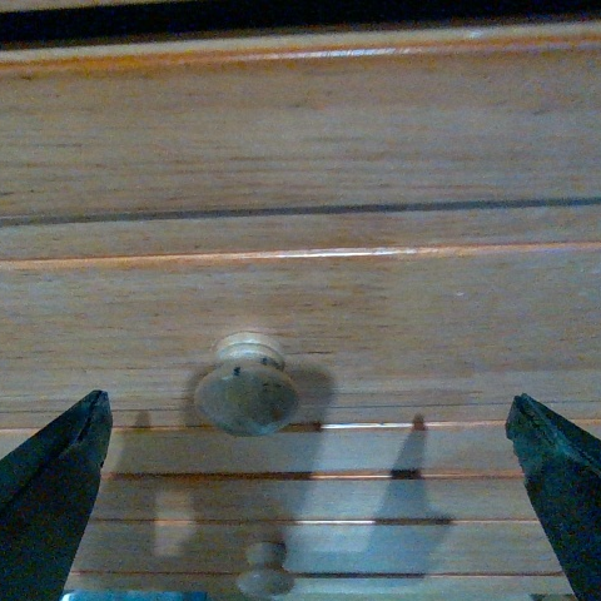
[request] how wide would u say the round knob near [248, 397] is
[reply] about 2.0 centimetres
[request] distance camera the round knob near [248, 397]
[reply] about 11.1 centimetres
